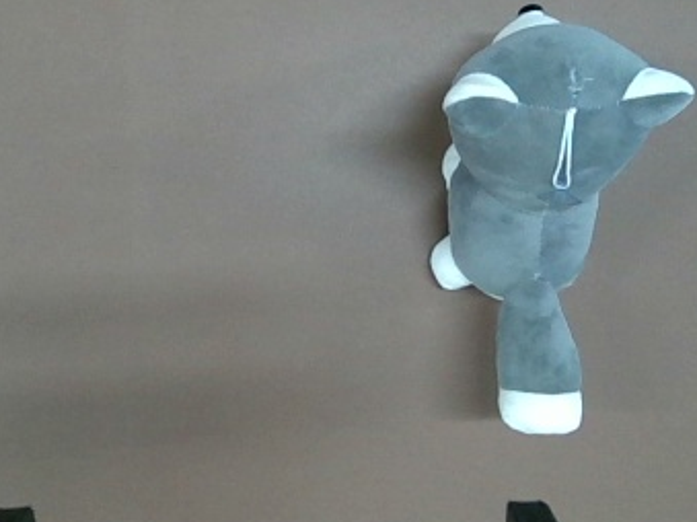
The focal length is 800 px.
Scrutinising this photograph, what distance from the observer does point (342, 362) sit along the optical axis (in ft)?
2.020

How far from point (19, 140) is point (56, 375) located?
18.1 centimetres

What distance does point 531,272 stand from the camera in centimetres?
52.2

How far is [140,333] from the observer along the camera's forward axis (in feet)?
1.990

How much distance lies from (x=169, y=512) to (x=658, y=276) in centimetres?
42.1

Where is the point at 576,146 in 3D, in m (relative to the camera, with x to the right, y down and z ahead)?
(0.129, -0.065, 0.453)

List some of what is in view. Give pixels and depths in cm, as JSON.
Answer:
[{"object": "husky plush", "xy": [552, 210], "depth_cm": 49.9}]

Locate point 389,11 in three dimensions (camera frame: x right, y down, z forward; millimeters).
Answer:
(31, -187, 587)

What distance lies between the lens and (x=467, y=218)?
53.8 cm

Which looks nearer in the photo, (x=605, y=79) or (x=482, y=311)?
(x=605, y=79)

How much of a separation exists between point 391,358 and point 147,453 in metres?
0.203

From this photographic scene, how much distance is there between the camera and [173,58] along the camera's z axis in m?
0.584

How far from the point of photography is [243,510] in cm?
62.6

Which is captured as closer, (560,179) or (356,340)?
(560,179)

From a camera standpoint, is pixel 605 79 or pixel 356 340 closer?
pixel 605 79

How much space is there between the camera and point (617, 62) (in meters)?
0.447

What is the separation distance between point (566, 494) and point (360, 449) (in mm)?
166

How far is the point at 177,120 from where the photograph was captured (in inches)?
23.21
